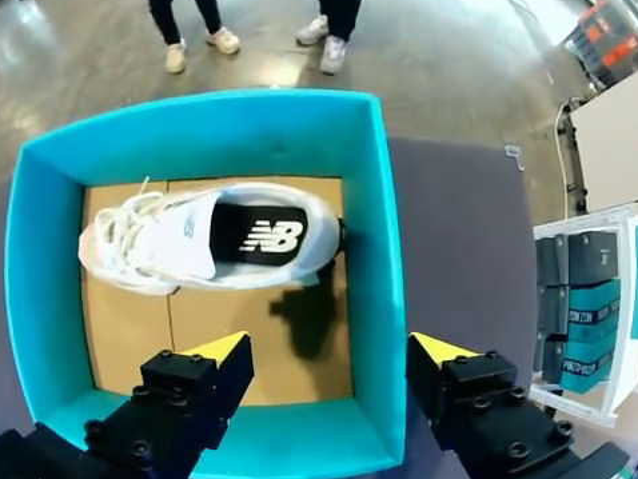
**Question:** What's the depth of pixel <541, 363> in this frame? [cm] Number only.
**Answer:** 89.5

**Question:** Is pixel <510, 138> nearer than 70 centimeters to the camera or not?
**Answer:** no

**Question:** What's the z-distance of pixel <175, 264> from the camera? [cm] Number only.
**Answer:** 18.1

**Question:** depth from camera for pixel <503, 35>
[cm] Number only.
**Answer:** 150.3

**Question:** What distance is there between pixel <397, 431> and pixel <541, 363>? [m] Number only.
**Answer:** 1.274

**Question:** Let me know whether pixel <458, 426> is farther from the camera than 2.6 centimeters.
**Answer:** yes

